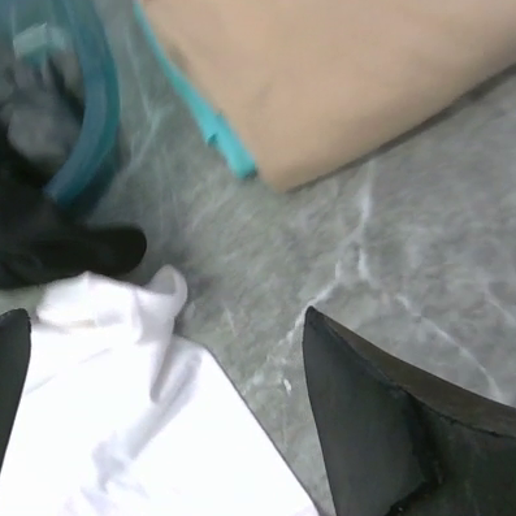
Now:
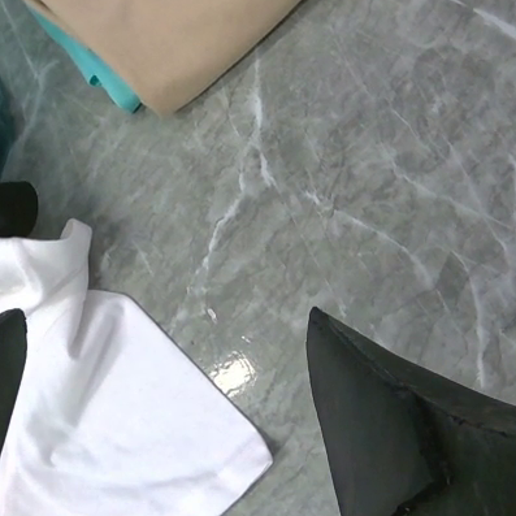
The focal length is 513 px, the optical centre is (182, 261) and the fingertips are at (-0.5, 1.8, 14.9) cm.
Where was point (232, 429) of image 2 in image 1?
[290, 497]
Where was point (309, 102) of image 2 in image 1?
[416, 211]
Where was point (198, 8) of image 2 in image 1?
[336, 106]
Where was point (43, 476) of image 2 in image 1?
[95, 500]
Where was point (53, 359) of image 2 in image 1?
[134, 398]
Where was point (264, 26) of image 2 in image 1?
[388, 134]
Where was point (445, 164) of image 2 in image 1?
out of view
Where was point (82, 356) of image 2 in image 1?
[160, 400]
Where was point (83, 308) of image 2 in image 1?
[166, 353]
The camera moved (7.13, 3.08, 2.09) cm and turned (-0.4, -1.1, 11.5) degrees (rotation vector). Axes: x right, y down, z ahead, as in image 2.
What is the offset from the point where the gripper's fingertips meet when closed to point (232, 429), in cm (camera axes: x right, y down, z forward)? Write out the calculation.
In image 1: (290, 497)
Lens distortion: small
Corrected for the turn = (290, 497) rotated by (0.4, 1.1, -11.5) degrees = (345, 467)
Shift in x = 345 − 232 = 113 px
Pixels from centre = 345 − 182 = 163 px
Depth = (focal length × move right − pixels from centre × move ahead) ÷ shift = (513 × 7.13 − 163 × 2.09) ÷ 113 = (3657.69 − 340.67) ÷ 113 = 3317.02 ÷ 113 = 29.4 cm
Right of the camera = (x − centre x) × depth ÷ focal length = (232 − 182) × 29.4 ÷ 513 = 2.9 cm
Down from the camera = (y − centre y) × depth ÷ focal length = (429 − 261) × 29.4 ÷ 513 = 9.6 cm
Offset = (right, down, depth) − fingertips = (2.9, 9.6, 29.4) − (-0.5, 1.8, 14.9) = (3.4, 7.8, 14.5) cm
Is that point where the fingertips would close? no
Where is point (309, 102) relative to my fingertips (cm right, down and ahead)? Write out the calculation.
In image 1: (416, 211)
Lens distortion: small
Corrected for the turn = (416, 211) rotated by (0.4, 1.1, -11.5) degrees = (413, 160)
Shift in x = 413 − 309 = 104 px
Pixels from centre = 413 − 182 = 231 px
Depth = (focal length × move right − pixels from centre × move ahead) ÷ shift = (513 × 7.13 − 231 × 2.09) ÷ 104 = (3657.69 − 482.79) ÷ 104 = 3174.9 ÷ 104 = 30.5 cm
Right of the camera ≈ 7.7 cm
Down from the camera ≈ -9.6 cm
Offset = (right, down, depth) − fingertips = (7.7, -9.6, 30.5) − (-0.5, 1.8, 14.9) = (8.2, -11.4, 15.6) cm
Is that point where the fingertips would close? no
